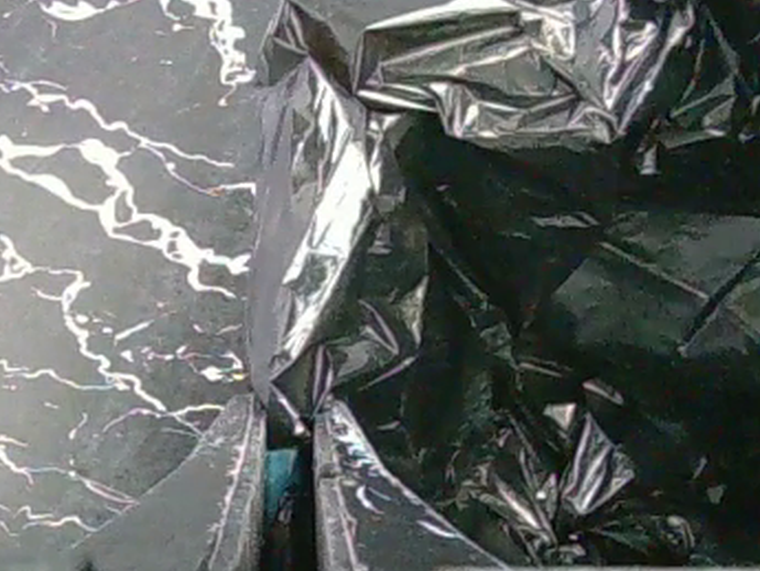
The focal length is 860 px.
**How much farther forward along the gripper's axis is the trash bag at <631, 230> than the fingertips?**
About 9.6 cm along the axis.

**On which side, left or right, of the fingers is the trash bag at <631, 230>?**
I'm going with right.

